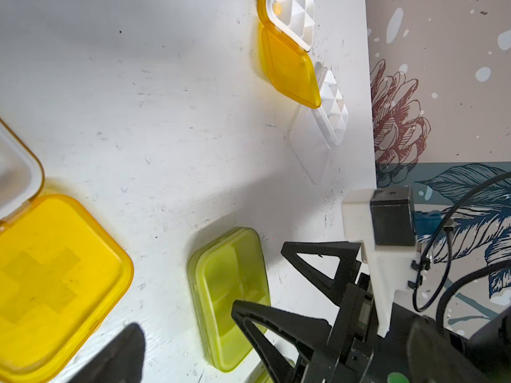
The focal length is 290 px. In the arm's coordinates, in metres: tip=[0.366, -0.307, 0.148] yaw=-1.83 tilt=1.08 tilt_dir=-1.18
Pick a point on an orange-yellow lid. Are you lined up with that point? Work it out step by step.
Orange-yellow lid: at (13, 309)
Spot straight below the gripper: (92, 277)
Error right in the image ≈ -0.034 m
Error up in the image ≈ -0.007 m
Image right, in the arm's axes = (cos(yaw), sin(yaw)) = (cos(-1.83), sin(-1.83)) = (-0.256, -0.967)
Image up, in the arm's axes = (-sin(yaw), cos(yaw)) = (0.967, -0.256)
Move = error right × image right + error up × image up = -0.034 × (-0.256, -0.967) + (-0.007) × (0.967, -0.256) = (0.002, 0.035) m
Target = tip + move = (0.366, -0.307) + (0.002, 0.035) = (0.368, -0.272) m
Length of the move = √(0.002² + 0.035²) = 0.035 m
Lined up (within 0.02 m)? 0.035 ≥ 0.02, so no
